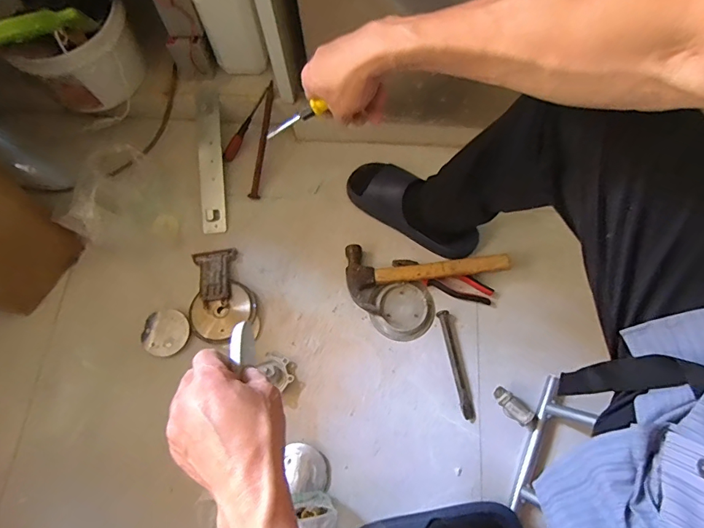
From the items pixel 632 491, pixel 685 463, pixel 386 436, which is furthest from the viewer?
pixel 386 436

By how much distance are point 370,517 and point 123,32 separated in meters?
0.975

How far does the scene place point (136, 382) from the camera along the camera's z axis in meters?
0.813

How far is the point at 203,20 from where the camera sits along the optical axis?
790mm

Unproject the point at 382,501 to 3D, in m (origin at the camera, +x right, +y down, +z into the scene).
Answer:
(0.050, 0.393, 0.712)

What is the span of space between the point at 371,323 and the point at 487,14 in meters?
0.566

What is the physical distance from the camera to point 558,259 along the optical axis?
79.1 centimetres

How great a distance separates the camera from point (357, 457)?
737mm

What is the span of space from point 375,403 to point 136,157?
0.670 meters

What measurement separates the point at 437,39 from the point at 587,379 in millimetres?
421

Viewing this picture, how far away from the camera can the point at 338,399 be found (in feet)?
2.512

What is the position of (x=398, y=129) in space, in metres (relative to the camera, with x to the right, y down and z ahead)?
(0.097, -0.282, 0.903)

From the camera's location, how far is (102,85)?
2.684 ft

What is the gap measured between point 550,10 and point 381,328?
1.924 ft

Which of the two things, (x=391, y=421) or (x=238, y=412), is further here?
(x=391, y=421)

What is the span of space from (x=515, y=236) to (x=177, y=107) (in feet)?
2.476

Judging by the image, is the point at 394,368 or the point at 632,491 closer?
the point at 632,491

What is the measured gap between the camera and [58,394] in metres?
0.829

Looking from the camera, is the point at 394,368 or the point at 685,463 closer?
the point at 685,463

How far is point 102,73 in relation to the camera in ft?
2.613

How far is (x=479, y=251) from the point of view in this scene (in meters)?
0.819

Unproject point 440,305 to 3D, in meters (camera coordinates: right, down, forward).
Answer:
(0.165, 0.078, 0.810)

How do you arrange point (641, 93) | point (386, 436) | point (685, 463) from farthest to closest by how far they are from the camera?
point (386, 436), point (641, 93), point (685, 463)
